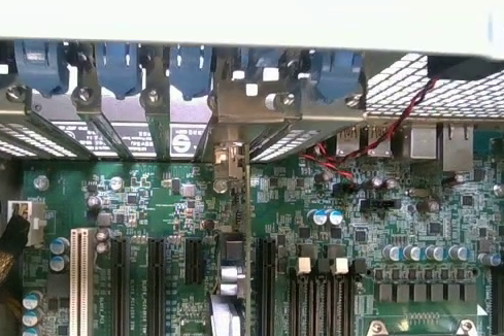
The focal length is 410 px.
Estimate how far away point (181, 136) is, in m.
0.169
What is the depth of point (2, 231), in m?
0.216
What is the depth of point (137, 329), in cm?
22.8
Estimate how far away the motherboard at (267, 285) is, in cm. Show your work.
Real span ~ 27.6 cm
Opposite edges: (23, 282), (494, 289)
Apparent span = sqrt((494 - 23)**2 + (289 - 282)**2) = 471 px
Depth = focal length * real span / apparent span = 410 * 27.6 / 471 = 24.0 cm
